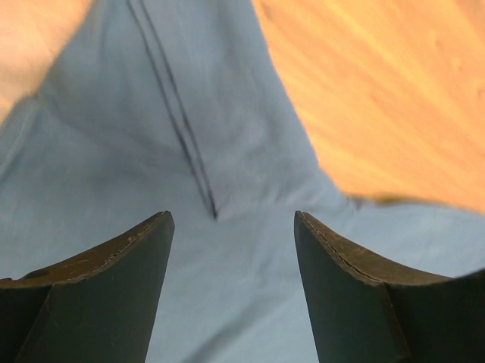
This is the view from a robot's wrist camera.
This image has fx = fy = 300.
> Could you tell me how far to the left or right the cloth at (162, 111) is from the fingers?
left 0.04 m
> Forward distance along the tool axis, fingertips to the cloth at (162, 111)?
about 0.06 m
